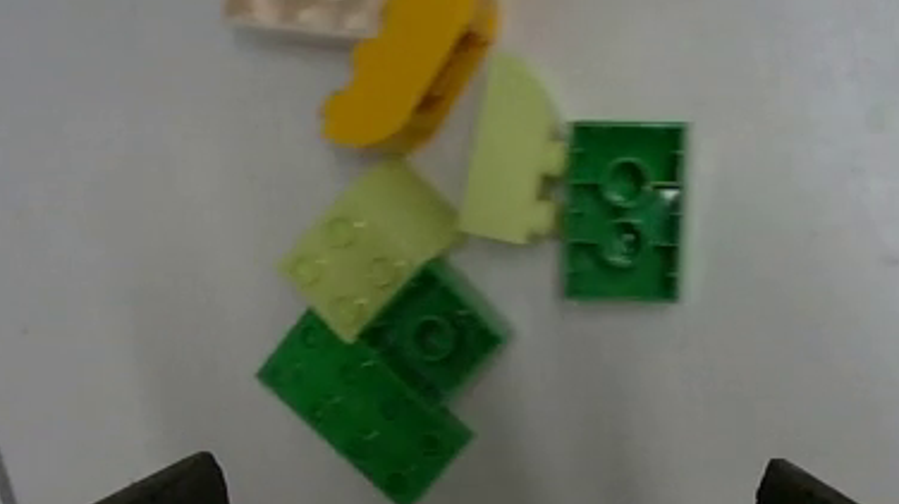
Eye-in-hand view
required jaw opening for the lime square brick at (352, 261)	3.0 centimeters
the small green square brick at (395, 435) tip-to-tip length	6.3 centimeters
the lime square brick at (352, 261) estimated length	4.9 centimeters
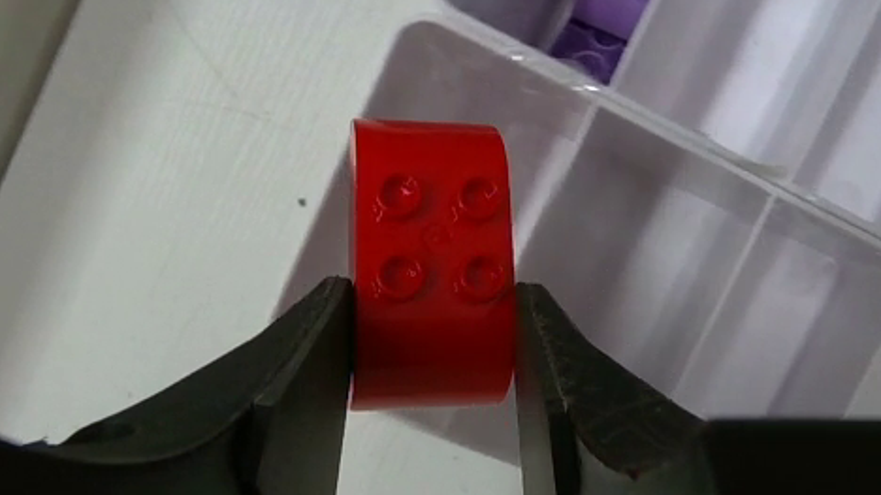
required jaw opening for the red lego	3.1 centimeters
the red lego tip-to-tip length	5.5 centimeters
